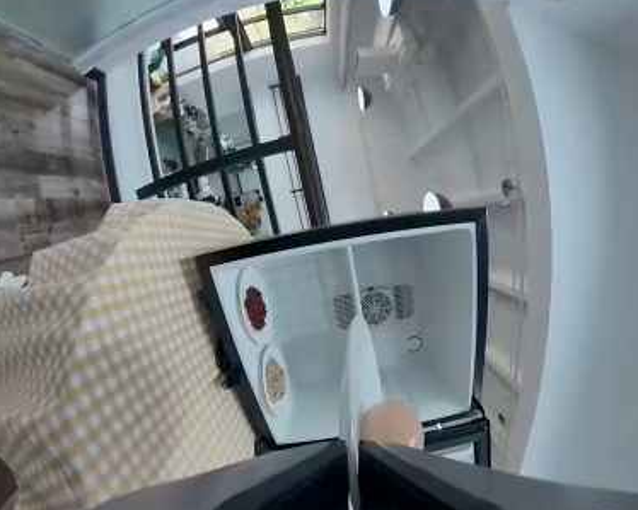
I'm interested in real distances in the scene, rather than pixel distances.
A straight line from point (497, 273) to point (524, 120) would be 295 cm long.
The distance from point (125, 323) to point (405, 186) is 521 cm.
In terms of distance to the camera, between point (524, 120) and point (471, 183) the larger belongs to point (471, 183).
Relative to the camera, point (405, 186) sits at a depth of 490 cm.
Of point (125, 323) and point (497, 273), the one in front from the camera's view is point (125, 323).
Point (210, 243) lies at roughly 54 cm from the camera.
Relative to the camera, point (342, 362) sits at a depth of 62 cm.
